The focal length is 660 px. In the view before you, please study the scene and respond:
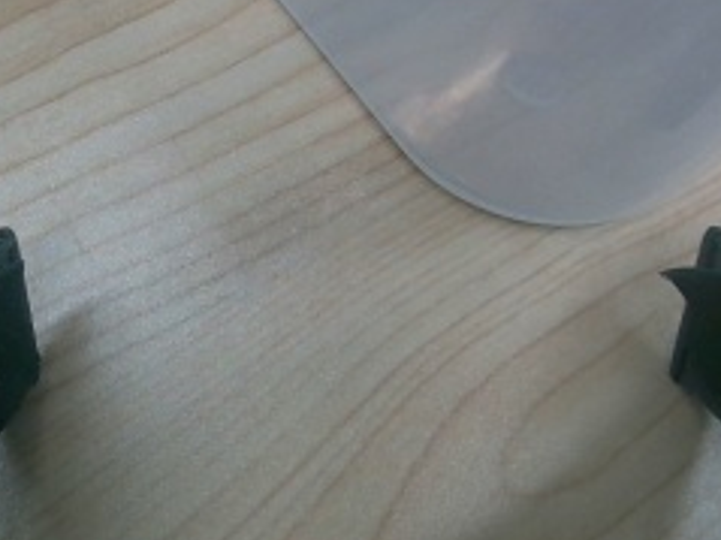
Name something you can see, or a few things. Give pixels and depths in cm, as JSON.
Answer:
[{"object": "box", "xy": [574, 46], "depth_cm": 12.1}]

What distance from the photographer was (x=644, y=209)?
0.110 meters

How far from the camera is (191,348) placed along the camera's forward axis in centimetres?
9.5

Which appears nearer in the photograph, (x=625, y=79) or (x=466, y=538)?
(x=466, y=538)

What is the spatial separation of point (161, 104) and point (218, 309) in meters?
0.039

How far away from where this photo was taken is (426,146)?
0.362 feet

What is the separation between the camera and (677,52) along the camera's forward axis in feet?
0.401

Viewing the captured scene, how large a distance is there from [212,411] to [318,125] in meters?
0.051

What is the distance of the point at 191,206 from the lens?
103mm

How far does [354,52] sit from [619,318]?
0.063 metres

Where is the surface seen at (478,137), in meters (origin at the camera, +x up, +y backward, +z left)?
(0.022, -0.112, -0.019)

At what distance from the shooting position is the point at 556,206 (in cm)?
10.8

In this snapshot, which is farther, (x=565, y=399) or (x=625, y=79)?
(x=625, y=79)

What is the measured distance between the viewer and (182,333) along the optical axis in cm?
9.6

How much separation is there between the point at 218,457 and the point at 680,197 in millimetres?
84

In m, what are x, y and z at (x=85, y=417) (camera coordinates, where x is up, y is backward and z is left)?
(-0.021, -0.090, 0.039)

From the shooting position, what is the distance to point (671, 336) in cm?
10.2
